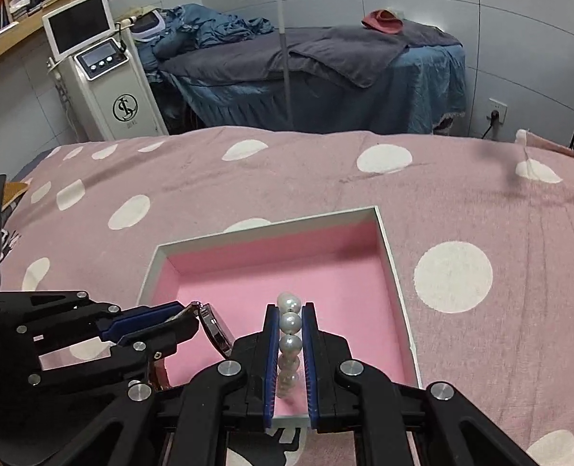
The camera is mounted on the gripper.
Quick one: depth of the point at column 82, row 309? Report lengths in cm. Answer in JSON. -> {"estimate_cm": 14.0}
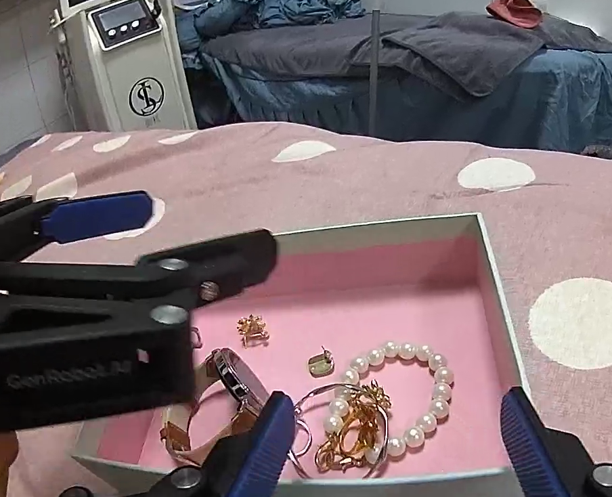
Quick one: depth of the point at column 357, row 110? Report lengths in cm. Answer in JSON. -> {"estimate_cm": 96.2}
